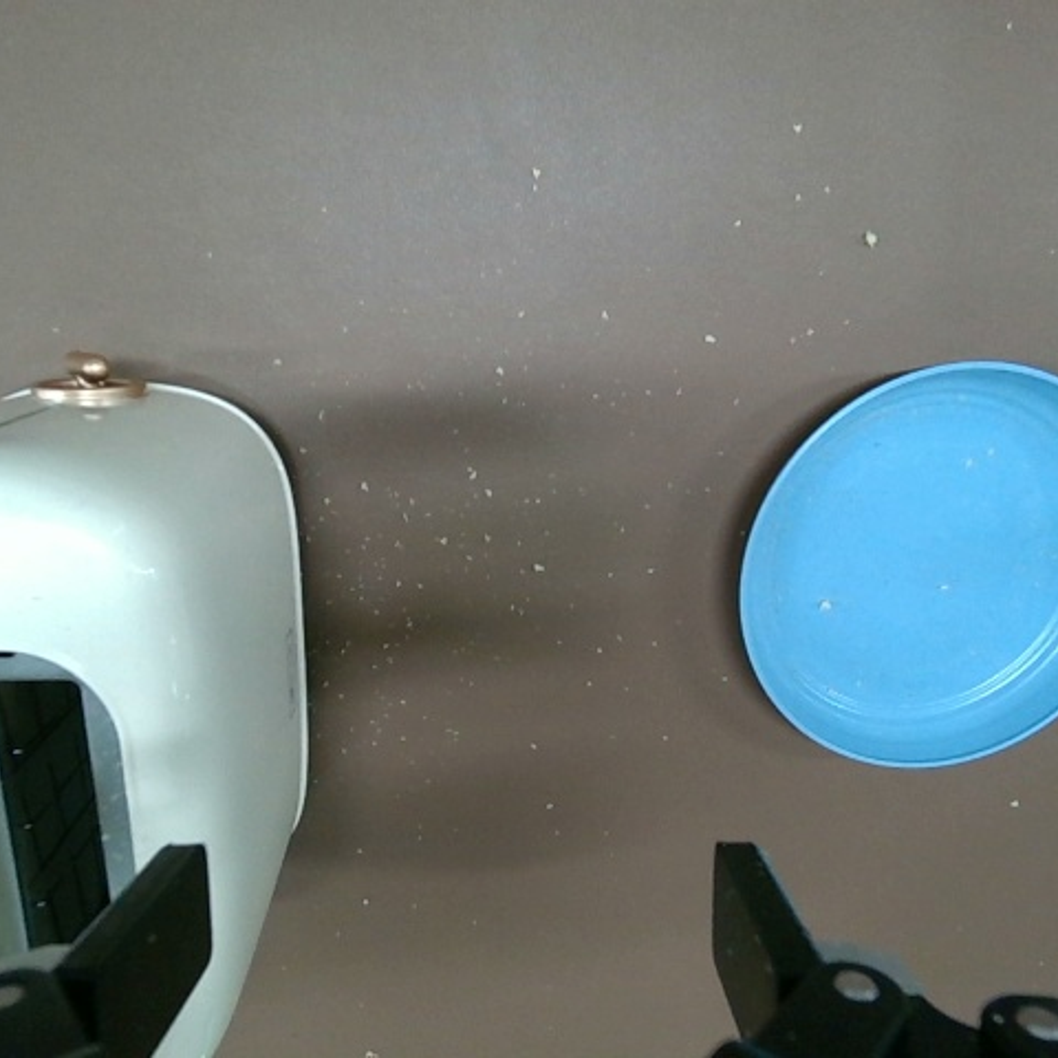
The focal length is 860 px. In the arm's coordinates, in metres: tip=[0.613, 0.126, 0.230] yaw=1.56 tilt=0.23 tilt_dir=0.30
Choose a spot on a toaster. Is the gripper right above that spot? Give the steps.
Toaster: pixel (137, 574)
Going straight down, the gripper lands at: (457, 520)
Offset right in the image ≈ -0.083 m
Offset up in the image ≈ 0.035 m, after correcting for the viewing angle (in raw pixels, the point is below the landing spot)
Image right, in the arm's axes = (cos(yaw), sin(yaw)) = (cos(1.56), sin(1.56)) = (0.011, 1.000)
Image up, in the arm's axes = (-sin(yaw), cos(yaw)) = (-1.000, 0.011)
Move = offset right * image right + offset up * image up = -0.083 * (0.011, 1.000) + 0.035 * (-1.000, 0.011) = (-0.036, -0.083) m
Target = tip + move = (0.613, 0.126) + (-0.036, -0.083) = (0.577, 0.043) m
Length of the move = sqrt((-0.036)^2 + (-0.083)^2) = 0.090 m
Lined up (within 0.02 m)? 0.090 >= 0.02, so no
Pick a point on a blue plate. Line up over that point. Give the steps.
Blue plate: pixel (946, 563)
Going straight down, the gripper lands at: (457, 520)
Offset right in the image ≈ 0.233 m
Offset up in the image ≈ -0.029 m
Image right, in the arm's axes = (cos(yaw), sin(yaw)) = (cos(1.56), sin(1.56)) = (0.011, 1.000)
Image up, in the arm's axes = (-sin(yaw), cos(yaw)) = (-1.000, 0.011)
Move = offset right * image right + offset up * image up = 0.233 * (0.011, 1.000) + (-0.029) * (-1.000, 0.011) = (0.032, 0.233) m
Target = tip + move = (0.613, 0.126) + (0.032, 0.233) = (0.645, 0.359) m
Length of the move = sqrt(0.032^2 + 0.233^2) = 0.235 m
Lined up before the move (within 0.02 m)? 0.235 >= 0.02, so no
